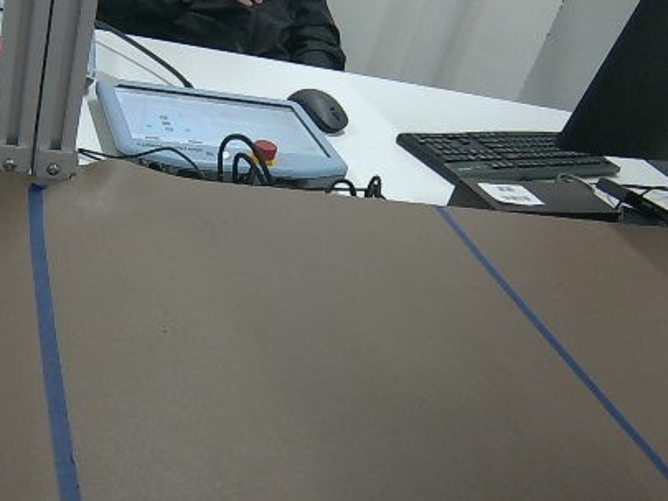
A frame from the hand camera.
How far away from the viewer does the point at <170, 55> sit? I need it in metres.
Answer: Depth: 1.261 m.
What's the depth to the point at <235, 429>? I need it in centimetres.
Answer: Approximately 43.7 cm.
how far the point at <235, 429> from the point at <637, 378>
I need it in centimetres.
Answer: Roughly 35.6 cm in a straight line.
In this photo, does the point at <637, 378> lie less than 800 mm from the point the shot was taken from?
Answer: yes
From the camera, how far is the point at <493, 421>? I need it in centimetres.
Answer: Depth: 52.3 cm.
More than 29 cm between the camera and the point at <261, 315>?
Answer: yes
